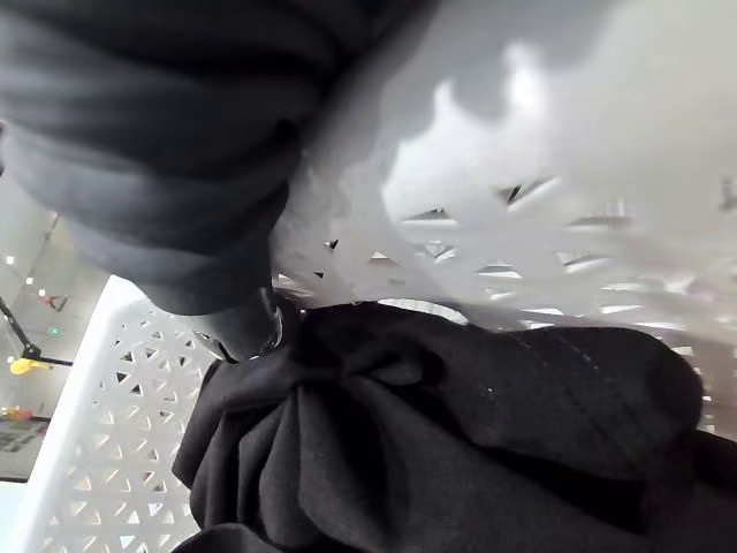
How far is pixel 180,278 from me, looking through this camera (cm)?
5.8
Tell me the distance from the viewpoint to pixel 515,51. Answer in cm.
3.6
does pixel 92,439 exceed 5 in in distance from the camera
yes
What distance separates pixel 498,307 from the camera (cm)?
7.6
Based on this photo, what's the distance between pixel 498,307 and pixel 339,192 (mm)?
42
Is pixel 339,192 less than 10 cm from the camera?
yes
